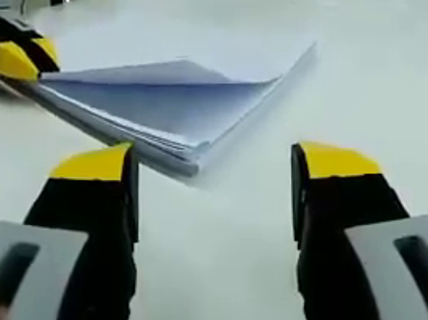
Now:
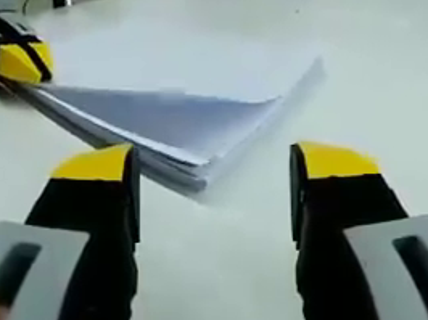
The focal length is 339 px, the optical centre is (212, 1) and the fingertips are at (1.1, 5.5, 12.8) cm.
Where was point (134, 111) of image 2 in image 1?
[130, 101]
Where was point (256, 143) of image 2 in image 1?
[250, 128]
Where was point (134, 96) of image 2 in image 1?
[130, 86]
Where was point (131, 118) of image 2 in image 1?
[127, 108]
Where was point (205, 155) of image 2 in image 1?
[198, 139]
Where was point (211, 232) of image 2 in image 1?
[207, 219]
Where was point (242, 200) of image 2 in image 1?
[236, 183]
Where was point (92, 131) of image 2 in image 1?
[91, 122]
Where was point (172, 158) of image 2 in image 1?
[166, 143]
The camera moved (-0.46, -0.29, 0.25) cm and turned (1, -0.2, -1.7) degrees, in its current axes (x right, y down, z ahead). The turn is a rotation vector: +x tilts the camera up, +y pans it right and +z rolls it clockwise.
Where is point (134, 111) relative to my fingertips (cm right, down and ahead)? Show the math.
Match in image 1: (130, 101)
Lens distortion: small
With the camera's turn undone = (130, 101) rotated by (-1, 0.2, 1.7) degrees = (128, 105)
Shift in x = 128 − 134 = -6 px, too small to triangulate
Depth ≈ 23.0 cm
Right of the camera ≈ -5.6 cm
Down from the camera ≈ 7.9 cm
From the fingertips = (right, down, depth) − fingertips = (-5.6, 7.9, 23.0) − (1.1, 5.5, 12.8) = (-6.7, 2.4, 10.2) cm
Is that point where the fingertips would close? no
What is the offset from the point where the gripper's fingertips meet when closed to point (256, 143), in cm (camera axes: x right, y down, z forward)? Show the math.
Match in image 1: (250, 128)
Lens distortion: too large to triangulate
Depth ≈ 21.5 cm
Right of the camera ≈ 3.0 cm
Down from the camera ≈ 9.7 cm
From the fingertips = (right, down, depth) − fingertips = (3.0, 9.7, 21.5) − (1.1, 5.5, 12.8) = (1.9, 4.2, 8.7) cm
Is that point where the fingertips would close? no
